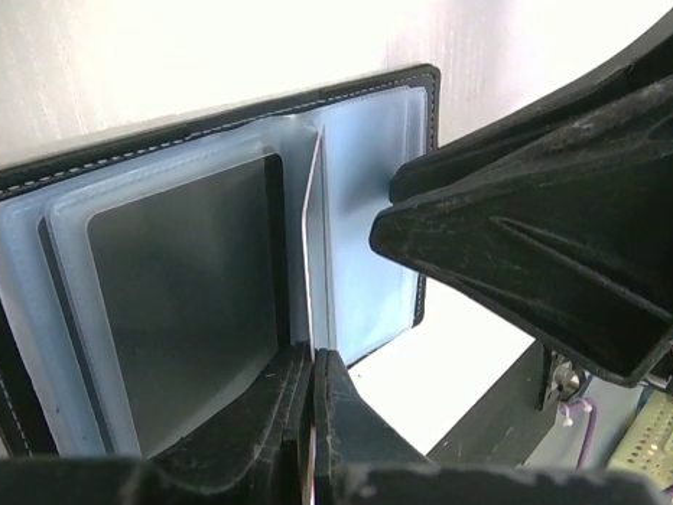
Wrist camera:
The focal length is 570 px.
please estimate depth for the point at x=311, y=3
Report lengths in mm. 149 millimetres.
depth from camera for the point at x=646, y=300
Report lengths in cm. 14.2 centimetres.
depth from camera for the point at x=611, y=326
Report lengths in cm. 14.7 centimetres.
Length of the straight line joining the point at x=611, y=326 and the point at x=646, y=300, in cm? 1.1 centimetres.
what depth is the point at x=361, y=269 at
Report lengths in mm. 192 millimetres.
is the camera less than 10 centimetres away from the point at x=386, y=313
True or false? False.
